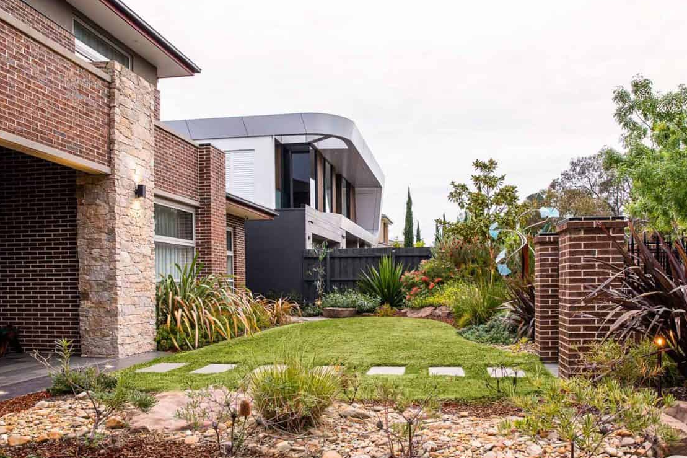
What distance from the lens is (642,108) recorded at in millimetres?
20670

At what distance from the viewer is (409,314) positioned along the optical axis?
1220 cm

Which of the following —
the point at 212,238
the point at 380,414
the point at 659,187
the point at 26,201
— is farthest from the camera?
the point at 659,187

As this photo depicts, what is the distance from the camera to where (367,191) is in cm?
3104

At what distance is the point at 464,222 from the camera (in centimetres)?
1322

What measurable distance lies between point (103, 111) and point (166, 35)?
400 inches

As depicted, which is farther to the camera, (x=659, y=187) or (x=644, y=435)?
(x=659, y=187)

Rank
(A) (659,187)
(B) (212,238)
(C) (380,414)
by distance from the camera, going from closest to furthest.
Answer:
1. (C) (380,414)
2. (B) (212,238)
3. (A) (659,187)

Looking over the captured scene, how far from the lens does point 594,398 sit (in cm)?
242

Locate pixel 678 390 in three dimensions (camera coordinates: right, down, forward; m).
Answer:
(2.39, 1.15, 3.74)

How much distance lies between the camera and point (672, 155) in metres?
16.6

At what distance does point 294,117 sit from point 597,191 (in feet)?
90.1

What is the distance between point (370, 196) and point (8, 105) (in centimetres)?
2595

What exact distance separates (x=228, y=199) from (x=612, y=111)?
63.0ft

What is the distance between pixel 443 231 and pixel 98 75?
933cm

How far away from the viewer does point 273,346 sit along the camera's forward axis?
7.27 meters

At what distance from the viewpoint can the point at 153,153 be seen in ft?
28.2

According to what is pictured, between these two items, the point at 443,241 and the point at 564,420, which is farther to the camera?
the point at 443,241

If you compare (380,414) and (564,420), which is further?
(380,414)

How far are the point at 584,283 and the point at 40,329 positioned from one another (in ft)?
23.0

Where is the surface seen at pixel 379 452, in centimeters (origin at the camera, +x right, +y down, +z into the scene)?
(20, 126, 298)

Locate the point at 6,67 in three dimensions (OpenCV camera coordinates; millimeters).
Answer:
(-3526, -1684, 5702)

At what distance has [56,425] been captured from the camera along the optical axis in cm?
377
